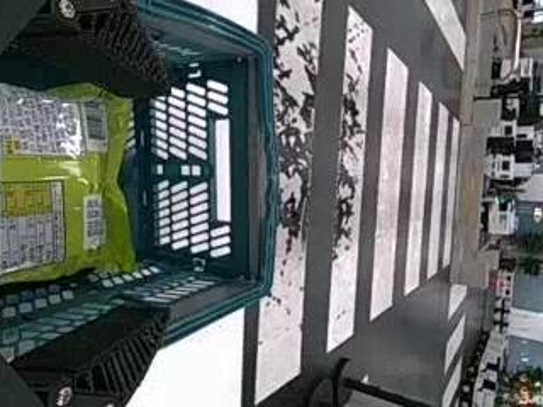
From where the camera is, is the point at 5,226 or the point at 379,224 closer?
the point at 5,226

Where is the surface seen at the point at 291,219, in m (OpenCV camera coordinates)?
(0.108, 0.085, 1.948)

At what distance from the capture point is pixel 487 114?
5.579m

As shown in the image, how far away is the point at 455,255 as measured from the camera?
5786mm

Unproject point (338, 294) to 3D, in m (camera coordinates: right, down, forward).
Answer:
(0.460, 0.619, 2.476)

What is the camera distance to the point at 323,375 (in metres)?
2.387

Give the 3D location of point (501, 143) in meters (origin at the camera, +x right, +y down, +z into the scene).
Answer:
(5.054, -1.328, 7.597)

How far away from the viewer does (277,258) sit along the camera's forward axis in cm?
186.9

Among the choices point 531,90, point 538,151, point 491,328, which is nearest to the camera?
point 531,90

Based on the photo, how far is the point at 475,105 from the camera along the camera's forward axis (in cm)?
559.5

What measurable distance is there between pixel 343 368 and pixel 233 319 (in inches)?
93.67

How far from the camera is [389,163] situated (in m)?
3.084

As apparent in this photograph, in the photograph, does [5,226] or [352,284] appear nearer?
[5,226]

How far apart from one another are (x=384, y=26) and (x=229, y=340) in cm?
291.3

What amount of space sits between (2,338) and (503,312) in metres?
14.945

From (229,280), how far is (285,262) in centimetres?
165.0

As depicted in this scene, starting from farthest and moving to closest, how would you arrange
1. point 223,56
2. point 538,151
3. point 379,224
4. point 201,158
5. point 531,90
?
point 538,151
point 531,90
point 379,224
point 201,158
point 223,56

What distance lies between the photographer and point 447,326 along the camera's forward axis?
19.117ft

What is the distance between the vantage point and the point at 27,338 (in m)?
0.219

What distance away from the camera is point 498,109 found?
548.2cm

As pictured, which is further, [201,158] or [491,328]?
[491,328]

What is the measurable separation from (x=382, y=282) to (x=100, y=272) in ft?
10.239

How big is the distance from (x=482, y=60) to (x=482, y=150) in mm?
1653
